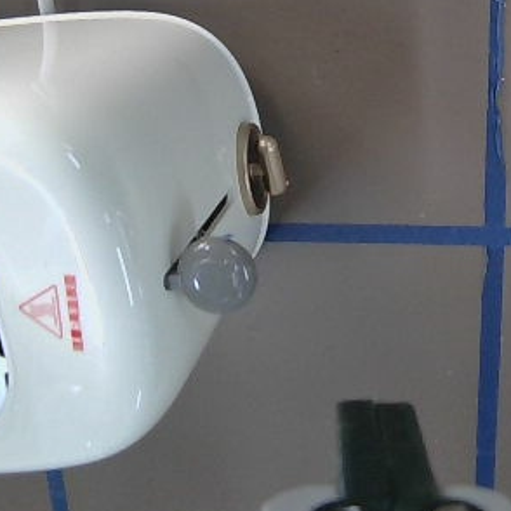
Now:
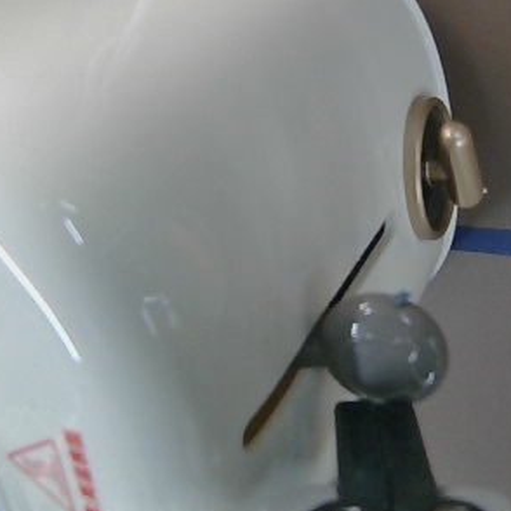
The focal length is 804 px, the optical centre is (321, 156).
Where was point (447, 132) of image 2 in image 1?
[262, 143]
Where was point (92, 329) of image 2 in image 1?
[84, 214]
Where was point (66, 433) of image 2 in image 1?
[66, 277]
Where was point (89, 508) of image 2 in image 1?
[73, 329]
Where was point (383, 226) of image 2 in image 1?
[225, 198]
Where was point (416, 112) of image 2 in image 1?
[242, 131]
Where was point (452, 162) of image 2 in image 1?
[266, 163]
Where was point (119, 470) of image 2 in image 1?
[95, 297]
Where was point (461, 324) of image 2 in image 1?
[274, 297]
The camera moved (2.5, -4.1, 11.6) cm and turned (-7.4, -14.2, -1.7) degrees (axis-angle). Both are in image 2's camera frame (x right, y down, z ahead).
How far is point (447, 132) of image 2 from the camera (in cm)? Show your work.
In image 1: (262, 143)
Lens distortion: small
Without the rotation = (262, 143) rotated by (7.4, 14.2, 1.7) degrees = (466, 38)
Parallax in y = 38 - 132 = -94 px
Pixels from centre = 38 - 156 = -118 px
Depth = (focal length · move down - pixels from centre · move ahead) / parallax = (804 · (-4.1) - (-118) · 11.6) / (-94) = (-3296.4 - (-1368.8)) / (-94) = -1927.6 / (-94) = 20.5 cm
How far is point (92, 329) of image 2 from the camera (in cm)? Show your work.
In image 1: (84, 214)
Lens distortion: small
Without the rotation = (84, 214) rotated by (7.4, 14.2, 1.7) degrees = (290, 105)
Parallax in y = 105 - 329 = -224 px
Pixels from centre = 105 - 156 = -51 px
Depth = (focal length · move down - pixels from centre · move ahead) / parallax = (804 · (-4.1) - (-51) · 11.6) / (-224) = (-3296.4 - (-591.6)) / (-224) = -2704.8 / (-224) = 12.1 cm
